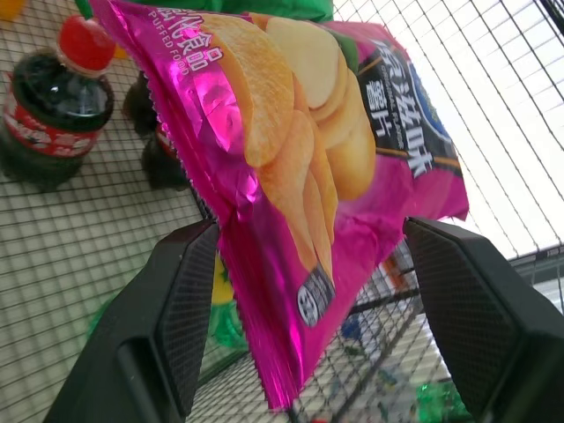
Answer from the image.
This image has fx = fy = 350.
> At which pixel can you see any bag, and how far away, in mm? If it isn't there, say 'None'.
x=300, y=176, 111 millimeters
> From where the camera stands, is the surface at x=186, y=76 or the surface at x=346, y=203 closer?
the surface at x=186, y=76
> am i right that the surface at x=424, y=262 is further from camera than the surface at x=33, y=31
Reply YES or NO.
NO
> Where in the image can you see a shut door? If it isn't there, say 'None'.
None
